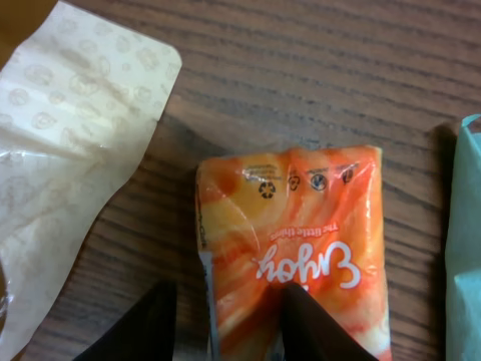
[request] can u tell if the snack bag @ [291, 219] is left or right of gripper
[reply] right
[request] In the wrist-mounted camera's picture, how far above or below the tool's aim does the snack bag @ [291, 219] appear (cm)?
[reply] up by 2.6 cm
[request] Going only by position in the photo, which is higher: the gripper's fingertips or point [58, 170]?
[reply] point [58, 170]
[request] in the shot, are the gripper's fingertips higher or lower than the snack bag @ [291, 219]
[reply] lower
